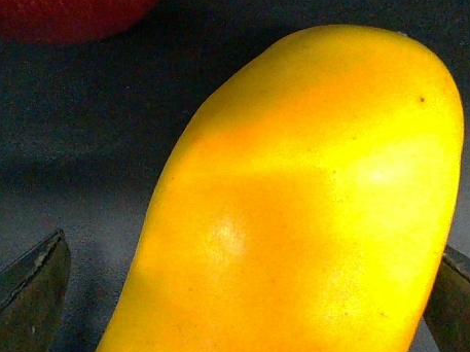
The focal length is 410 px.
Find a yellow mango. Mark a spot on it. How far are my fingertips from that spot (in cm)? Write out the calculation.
Where the fingertips would meet: at (229, 239), depth: about 10.0 cm
Yellow mango: at (293, 238), depth: about 7.1 cm
Forward = object depth - fingertip depth = 7.1 - 10.0 = -2.9 cm
Right of the fingertips: about 0.9 cm
Down from the fingertips: about -0.7 cm
Straight-line distance = sqrt(forward^2 + right^2 + down^2) = sqrt((-2.9)^2 + 0.9^2 + (-0.7)^2) = 3.1 cm
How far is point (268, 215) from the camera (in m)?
0.073
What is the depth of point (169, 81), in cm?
12.9
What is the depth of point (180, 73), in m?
0.129
